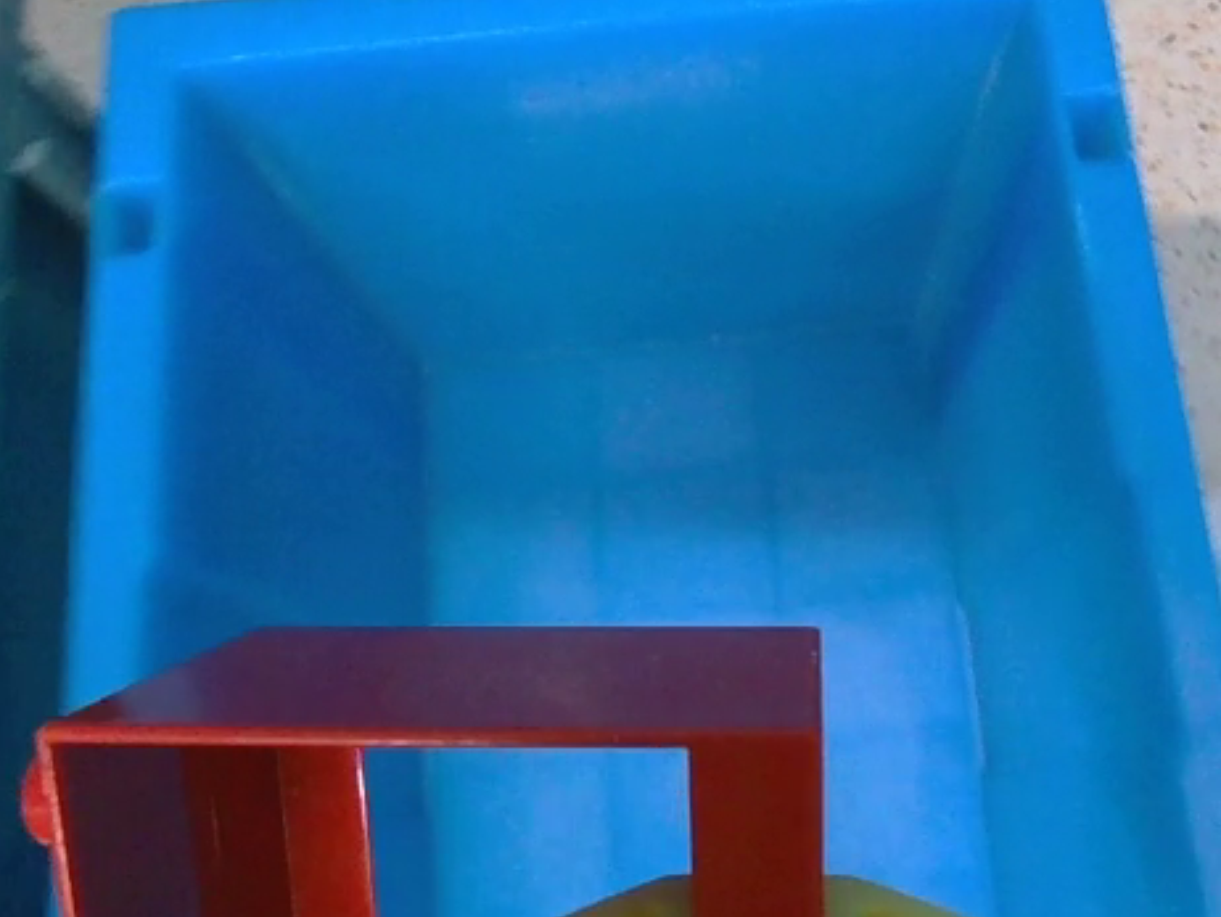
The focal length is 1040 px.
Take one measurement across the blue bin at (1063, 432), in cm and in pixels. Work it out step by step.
True span ≈ 15.0 cm
Opposite edges: (69, 639), (1208, 533)
Span in the image = sqrt((1208 - 69)^2 + (639 - 533)^2) = 1144 px
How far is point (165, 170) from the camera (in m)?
0.151
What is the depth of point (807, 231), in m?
0.213
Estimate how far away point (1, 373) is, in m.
0.147
